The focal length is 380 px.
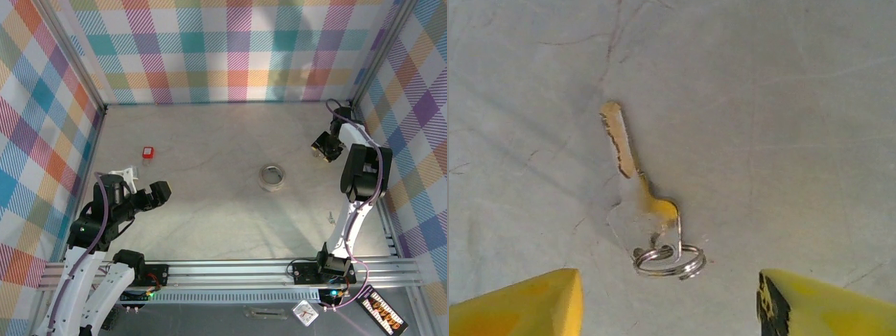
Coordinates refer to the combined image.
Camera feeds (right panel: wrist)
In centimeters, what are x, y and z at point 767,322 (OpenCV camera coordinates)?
(2.2, 3.5, 8.9)

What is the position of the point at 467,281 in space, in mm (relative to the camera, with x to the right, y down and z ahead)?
(-82, 45, 149)

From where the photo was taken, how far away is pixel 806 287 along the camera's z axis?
0.267 feet

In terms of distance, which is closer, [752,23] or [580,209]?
[752,23]

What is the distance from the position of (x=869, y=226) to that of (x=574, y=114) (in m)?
0.090

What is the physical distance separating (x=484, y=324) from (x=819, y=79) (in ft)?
0.303

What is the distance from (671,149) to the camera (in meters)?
0.110

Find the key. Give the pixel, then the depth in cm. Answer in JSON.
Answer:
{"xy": [637, 172], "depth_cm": 11.5}

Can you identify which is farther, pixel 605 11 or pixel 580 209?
pixel 580 209

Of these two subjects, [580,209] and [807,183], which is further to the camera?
[580,209]

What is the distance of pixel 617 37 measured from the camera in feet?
0.336

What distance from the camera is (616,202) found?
0.395ft

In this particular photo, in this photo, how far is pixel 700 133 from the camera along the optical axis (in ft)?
0.348

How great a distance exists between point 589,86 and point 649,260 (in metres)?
0.059

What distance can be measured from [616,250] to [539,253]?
0.030 meters

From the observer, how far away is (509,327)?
0.071 meters

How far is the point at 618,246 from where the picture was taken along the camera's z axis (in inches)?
4.96

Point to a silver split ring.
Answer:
[670,258]

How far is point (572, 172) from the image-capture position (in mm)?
121
